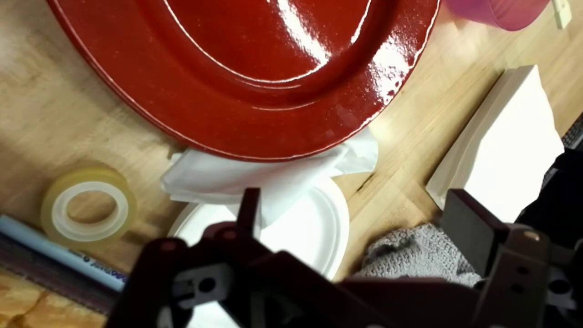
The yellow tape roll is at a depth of 176 mm.
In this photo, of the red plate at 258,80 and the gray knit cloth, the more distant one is the gray knit cloth.
